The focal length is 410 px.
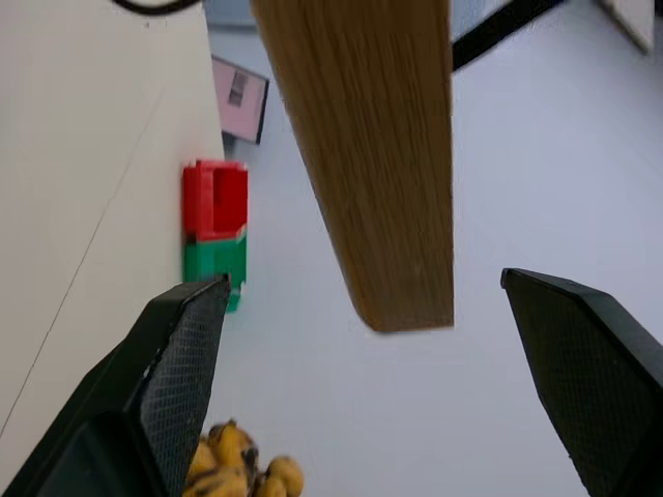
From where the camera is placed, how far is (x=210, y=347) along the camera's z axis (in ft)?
0.28

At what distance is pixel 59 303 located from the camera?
284 mm

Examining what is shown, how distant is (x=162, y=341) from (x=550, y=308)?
0.07 metres

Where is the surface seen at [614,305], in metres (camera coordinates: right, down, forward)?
(0.052, 0.011, 0.073)

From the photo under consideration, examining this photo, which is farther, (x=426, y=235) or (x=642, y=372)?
(x=426, y=235)

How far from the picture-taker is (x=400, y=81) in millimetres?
82

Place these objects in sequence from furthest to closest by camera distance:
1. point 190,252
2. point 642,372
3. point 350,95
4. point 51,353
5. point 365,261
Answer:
point 190,252 → point 51,353 → point 365,261 → point 350,95 → point 642,372

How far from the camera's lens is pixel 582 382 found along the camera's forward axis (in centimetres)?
7.2

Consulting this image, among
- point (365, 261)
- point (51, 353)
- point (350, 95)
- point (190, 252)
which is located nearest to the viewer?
point (350, 95)

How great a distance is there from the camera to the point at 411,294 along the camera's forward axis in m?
0.13

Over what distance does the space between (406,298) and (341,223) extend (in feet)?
0.12

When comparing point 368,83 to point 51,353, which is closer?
point 368,83

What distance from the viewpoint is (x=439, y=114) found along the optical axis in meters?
0.09

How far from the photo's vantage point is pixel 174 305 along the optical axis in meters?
0.07

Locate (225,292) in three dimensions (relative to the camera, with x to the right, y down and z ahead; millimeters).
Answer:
(-24, 10, 96)

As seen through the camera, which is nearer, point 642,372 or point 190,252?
point 642,372

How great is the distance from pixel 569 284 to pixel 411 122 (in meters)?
0.05

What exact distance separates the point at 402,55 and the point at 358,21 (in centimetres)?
1.1

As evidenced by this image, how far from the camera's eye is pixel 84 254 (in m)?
0.32

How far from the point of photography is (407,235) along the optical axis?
0.364ft

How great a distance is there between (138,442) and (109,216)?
0.35 m

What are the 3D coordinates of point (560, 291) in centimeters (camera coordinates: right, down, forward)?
(4.6, 0.9, 8.0)
